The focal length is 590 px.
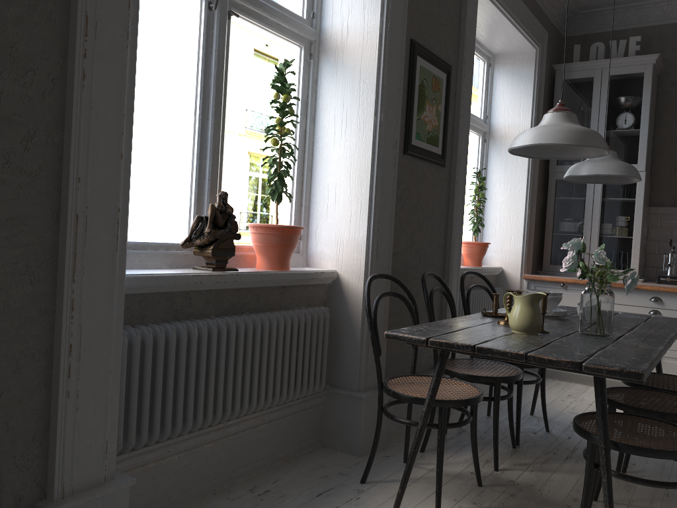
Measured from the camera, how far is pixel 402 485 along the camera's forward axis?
2243 millimetres

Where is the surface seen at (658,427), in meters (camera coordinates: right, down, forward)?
(1.10, 0.65, 2.18)

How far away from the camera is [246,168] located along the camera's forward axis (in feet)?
25.3

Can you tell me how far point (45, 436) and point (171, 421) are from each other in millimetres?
540

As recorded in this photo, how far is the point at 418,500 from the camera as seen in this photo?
2.44 meters

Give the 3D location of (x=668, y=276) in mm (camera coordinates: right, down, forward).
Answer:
(2493, 181, 4798)

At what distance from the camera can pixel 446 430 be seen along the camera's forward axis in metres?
3.29

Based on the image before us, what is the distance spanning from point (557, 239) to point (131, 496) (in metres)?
4.24

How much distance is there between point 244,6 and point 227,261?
1165 mm

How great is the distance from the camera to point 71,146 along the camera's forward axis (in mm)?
1558

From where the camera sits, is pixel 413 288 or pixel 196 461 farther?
pixel 413 288

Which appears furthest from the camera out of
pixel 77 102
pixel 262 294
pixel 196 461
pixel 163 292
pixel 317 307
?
pixel 317 307

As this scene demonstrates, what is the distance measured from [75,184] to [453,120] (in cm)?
256

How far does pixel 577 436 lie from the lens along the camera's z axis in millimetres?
3405

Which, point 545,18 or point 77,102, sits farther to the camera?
point 545,18

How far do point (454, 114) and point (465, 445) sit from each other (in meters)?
1.97

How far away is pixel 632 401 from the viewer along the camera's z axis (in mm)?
2533

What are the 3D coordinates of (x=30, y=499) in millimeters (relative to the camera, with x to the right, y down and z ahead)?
(-889, 654, 1563)

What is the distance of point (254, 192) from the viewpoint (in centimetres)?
788

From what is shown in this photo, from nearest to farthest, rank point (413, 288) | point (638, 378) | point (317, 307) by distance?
point (638, 378) < point (317, 307) < point (413, 288)

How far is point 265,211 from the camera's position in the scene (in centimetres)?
808

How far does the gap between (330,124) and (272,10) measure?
60 cm

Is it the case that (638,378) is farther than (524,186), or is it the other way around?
(524,186)
